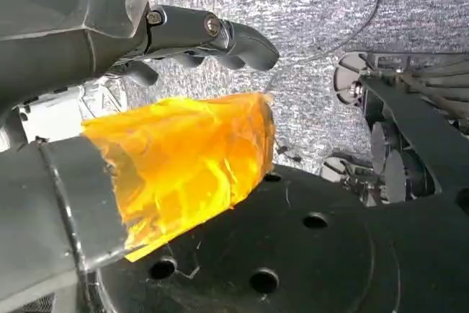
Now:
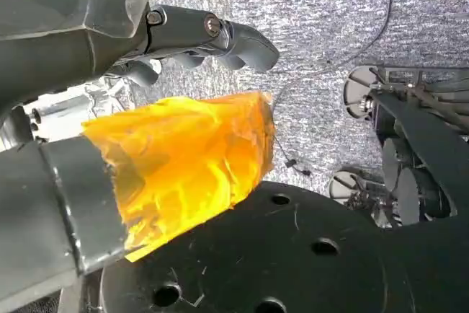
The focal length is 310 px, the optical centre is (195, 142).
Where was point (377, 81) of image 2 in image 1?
[367, 67]
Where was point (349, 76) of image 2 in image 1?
[339, 63]
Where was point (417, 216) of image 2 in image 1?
[403, 197]
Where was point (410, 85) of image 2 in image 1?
[398, 71]
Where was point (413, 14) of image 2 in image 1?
[402, 0]
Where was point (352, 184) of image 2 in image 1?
[342, 169]
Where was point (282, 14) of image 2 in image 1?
[273, 0]
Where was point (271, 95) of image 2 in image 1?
[263, 83]
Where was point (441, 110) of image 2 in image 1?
[429, 95]
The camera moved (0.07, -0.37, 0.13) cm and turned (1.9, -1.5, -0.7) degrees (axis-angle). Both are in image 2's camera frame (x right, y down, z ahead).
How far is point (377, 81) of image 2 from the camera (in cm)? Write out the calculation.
Match in image 1: (367, 67)
Lens distortion: small
Without the rotation = (367, 67) rotated by (-1.9, 1.5, 0.7) degrees = (377, 79)
Parallax in y = 79 − 81 = -2 px, too small to triangulate
Depth ≈ 48.4 cm
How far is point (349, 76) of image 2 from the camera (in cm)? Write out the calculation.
Match in image 1: (339, 63)
Lens distortion: small
Without the rotation = (339, 63) rotated by (-1.9, 1.5, 0.7) degrees = (349, 75)
Parallax in y = 75 − 76 = -1 px, too small to triangulate
Depth ≈ 51.8 cm
